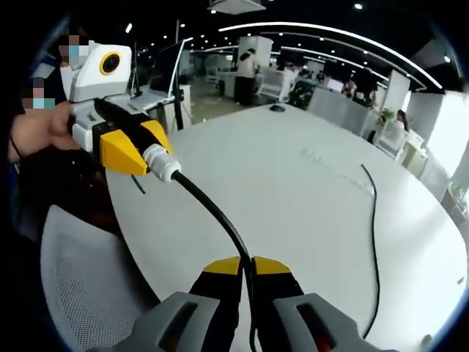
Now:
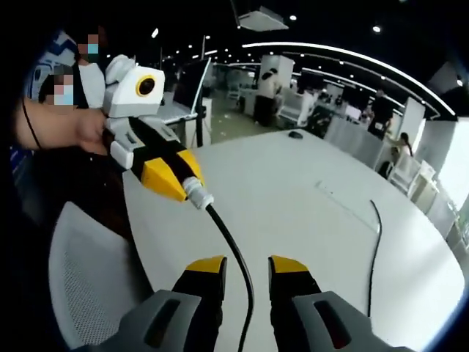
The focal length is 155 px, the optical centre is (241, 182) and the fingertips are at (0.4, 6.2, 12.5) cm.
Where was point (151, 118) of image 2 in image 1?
[118, 97]
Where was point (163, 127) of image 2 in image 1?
[129, 103]
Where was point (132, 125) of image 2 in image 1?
[96, 106]
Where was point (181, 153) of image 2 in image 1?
[145, 124]
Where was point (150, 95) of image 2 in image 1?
[115, 73]
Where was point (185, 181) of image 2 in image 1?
[146, 150]
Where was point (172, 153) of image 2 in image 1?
[136, 125]
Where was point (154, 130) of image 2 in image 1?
[119, 107]
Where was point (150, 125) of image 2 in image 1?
[116, 103]
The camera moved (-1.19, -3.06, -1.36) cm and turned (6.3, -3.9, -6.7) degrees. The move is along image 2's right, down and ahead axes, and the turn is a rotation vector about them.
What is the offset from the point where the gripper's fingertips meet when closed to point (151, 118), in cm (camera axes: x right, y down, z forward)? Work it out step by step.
Same point in image 1: (118, 97)
Lens distortion: too large to triangulate
Estimated depth ≈ 16.9 cm
Right of the camera ≈ -12.0 cm
Down from the camera ≈ -8.5 cm
From the fingertips = (right, down, depth) - fingertips = (-12.0, -8.5, 16.9) - (0.4, 6.2, 12.5) = (-12.4, -14.7, 4.4) cm
Would the fingertips close on that exact spot? no
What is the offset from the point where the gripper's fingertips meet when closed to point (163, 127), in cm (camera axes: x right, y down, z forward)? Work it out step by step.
Same point in image 1: (129, 103)
Lens distortion: too large to triangulate
Estimated depth ≈ 17.1 cm
Right of the camera ≈ -10.0 cm
Down from the camera ≈ -7.0 cm
From the fingertips = (right, down, depth) - fingertips = (-10.0, -7.0, 17.1) - (0.4, 6.2, 12.5) = (-10.4, -13.2, 4.6) cm
Would the fingertips close on that exact spot? no
